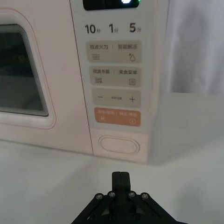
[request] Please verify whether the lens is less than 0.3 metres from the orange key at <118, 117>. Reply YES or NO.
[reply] YES
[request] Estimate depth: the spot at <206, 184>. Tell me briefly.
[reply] The depth of the spot at <206, 184> is 0.246 metres.
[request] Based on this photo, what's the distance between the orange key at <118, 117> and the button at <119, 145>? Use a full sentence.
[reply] The actual distance between the orange key at <118, 117> and the button at <119, 145> is close to 0.047 metres.
